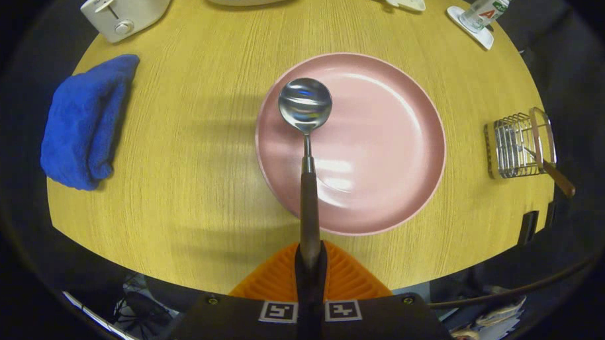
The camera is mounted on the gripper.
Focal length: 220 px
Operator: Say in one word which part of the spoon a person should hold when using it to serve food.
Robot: Handle
Operator: Is the point seen at <306, 112> farther from the camera than the pink plate seen at <374, 138>, or is it the other way around?
Robot: pink plate
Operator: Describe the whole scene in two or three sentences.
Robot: A gripper with orange fingers holds a dark-handled metal spoon over a round pink plate on a light wood-grain table. A folded blue cloth lies on the left, and a wire basket with a handled utensil in it stands on the right. Several partly visible items, including a white one at the top left, sit along the far edge.
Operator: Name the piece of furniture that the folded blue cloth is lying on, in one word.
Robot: Table
Operator: For this image, determine the depth of the spot at <474, 176>. Report lengths in millimetres. Digits only.
Robot: 237
